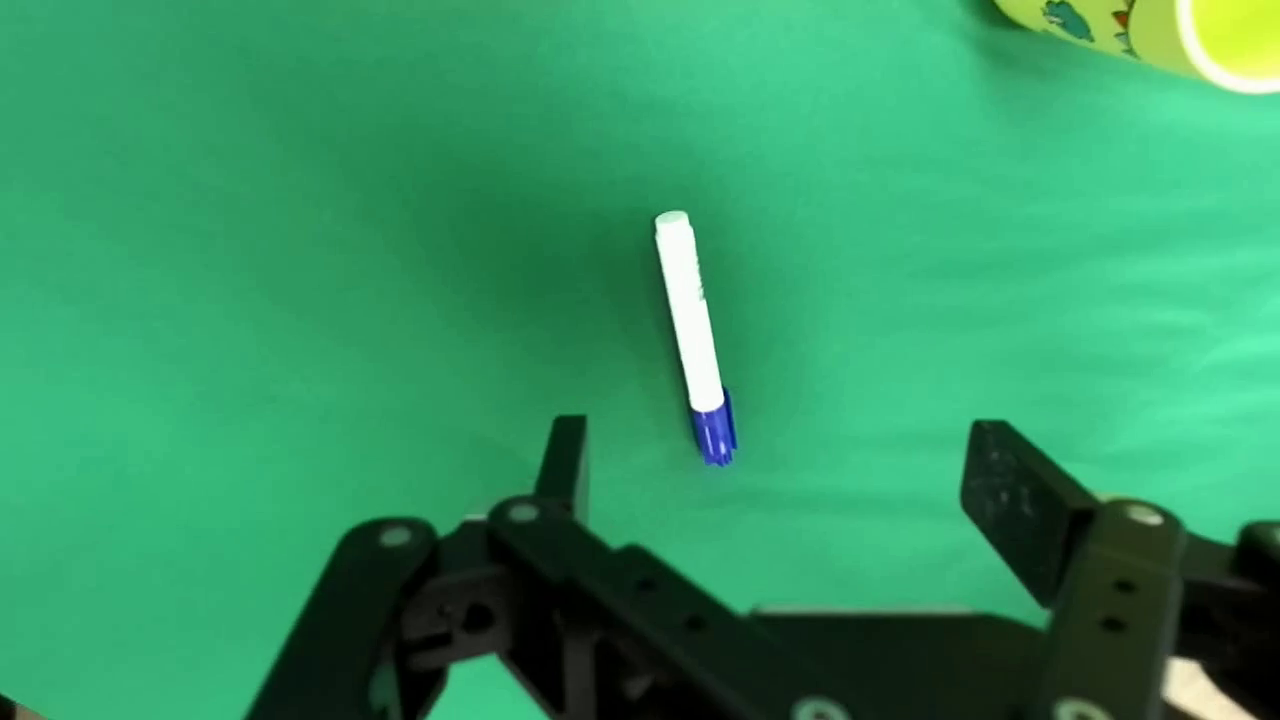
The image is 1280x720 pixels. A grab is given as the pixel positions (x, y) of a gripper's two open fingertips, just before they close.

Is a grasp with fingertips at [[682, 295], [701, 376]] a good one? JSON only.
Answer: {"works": false, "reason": "too_narrow"}

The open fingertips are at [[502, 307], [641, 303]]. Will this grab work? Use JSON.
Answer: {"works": false, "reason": "misses"}

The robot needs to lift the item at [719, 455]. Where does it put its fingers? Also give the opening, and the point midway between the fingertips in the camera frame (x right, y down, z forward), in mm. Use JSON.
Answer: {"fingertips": [[656, 362], [734, 342]], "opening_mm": 36, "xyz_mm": [23, -5, 328]}

